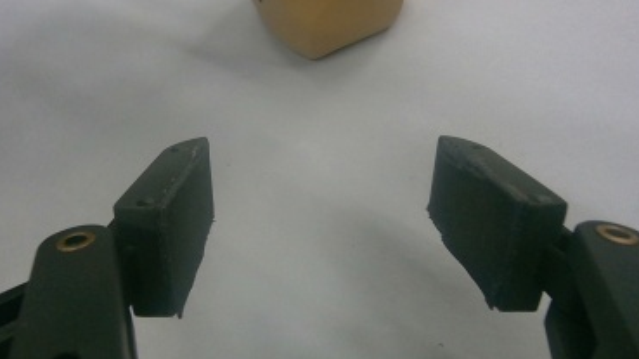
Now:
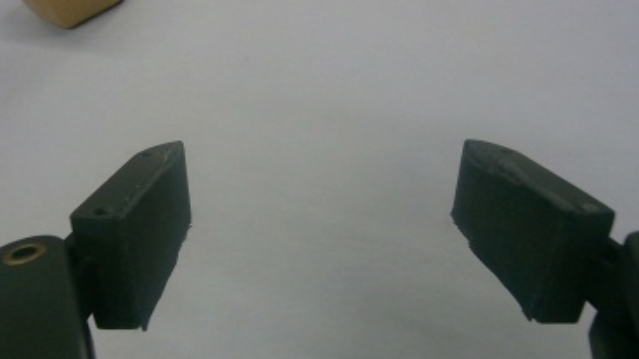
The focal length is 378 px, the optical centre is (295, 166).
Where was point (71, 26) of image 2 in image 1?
[317, 58]
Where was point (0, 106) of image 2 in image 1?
[221, 173]
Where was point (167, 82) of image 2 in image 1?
hidden
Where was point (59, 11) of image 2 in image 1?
[313, 39]
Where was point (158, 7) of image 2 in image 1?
[445, 51]
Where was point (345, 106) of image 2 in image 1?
out of view
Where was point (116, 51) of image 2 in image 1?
[388, 117]
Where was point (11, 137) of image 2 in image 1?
[239, 238]
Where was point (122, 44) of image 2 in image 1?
[395, 106]
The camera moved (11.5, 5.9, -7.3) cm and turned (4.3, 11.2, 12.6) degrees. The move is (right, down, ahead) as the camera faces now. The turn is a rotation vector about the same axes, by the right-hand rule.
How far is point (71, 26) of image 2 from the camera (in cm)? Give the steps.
Same point in image 1: (317, 58)
Lens distortion: small
Corrected for the turn = (317, 58) rotated by (-4.3, -11.2, -12.6) degrees = (223, 93)
Parallax in x = 223 - 71 = 152 px
Pixels from centre = 223 - 295 = -72 px
Depth = (focal length * move right - pixels from centre * move ahead) / parallax = (378 * 11.5 - (-72) * (-7.3)) / 152 = (4347 - 525.6) / 152 = 3821.4 / 152 = 25.1 cm
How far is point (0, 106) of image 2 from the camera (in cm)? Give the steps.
Same point in image 1: (221, 173)
Lens distortion: small
Corrected for the turn = (221, 173) rotated by (-4.3, -11.2, -12.6) degrees = (147, 228)
Parallax in x = 147 - 0 = 147 px
Pixels from centre = 147 - 295 = -148 px
Depth = (focal length * move right - pixels from centre * move ahead) / parallax = (378 * 11.5 - (-148) * (-7.3)) / 147 = (4347 - 1080.4) / 147 = 3266.6 / 147 = 22.2 cm
